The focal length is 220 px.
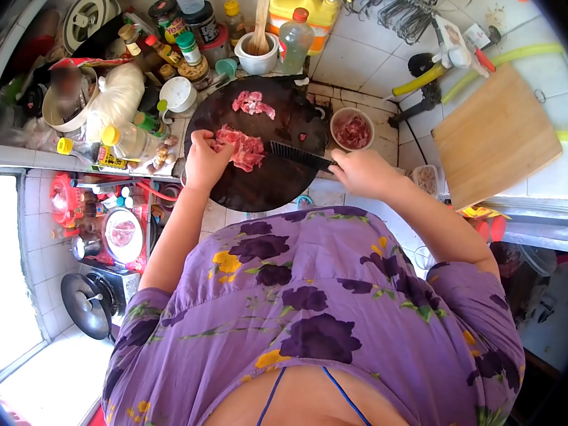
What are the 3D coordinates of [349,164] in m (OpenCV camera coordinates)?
(0.109, -0.080, 0.344)

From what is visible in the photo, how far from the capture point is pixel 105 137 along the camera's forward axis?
314mm

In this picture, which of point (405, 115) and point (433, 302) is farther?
point (405, 115)

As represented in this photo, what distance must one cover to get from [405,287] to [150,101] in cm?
56.6

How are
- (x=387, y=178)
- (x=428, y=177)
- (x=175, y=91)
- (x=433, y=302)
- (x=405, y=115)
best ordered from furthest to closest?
(x=405, y=115), (x=428, y=177), (x=175, y=91), (x=387, y=178), (x=433, y=302)

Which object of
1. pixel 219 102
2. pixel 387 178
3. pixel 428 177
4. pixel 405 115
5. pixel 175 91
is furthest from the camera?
pixel 405 115

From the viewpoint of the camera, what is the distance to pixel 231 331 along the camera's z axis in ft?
0.571

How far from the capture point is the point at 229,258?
234mm

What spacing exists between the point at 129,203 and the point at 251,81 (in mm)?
616

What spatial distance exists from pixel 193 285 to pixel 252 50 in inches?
20.56

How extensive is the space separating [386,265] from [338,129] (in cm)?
65.2

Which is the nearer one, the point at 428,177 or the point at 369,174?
the point at 369,174

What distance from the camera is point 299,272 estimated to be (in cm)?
21.7

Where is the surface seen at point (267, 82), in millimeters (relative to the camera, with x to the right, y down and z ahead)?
(-40, -340, 496)

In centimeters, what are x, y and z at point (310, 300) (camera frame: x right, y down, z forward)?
(2.6, 8.3, 19.5)

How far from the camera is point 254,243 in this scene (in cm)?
25.5

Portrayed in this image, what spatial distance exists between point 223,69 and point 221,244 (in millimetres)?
463

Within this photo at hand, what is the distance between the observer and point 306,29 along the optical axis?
0.330 meters

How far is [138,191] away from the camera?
755 mm

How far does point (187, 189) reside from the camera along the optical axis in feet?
1.145

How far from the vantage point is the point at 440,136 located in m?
0.443

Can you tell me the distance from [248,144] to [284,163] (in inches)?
3.42

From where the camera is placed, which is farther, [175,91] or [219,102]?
[219,102]
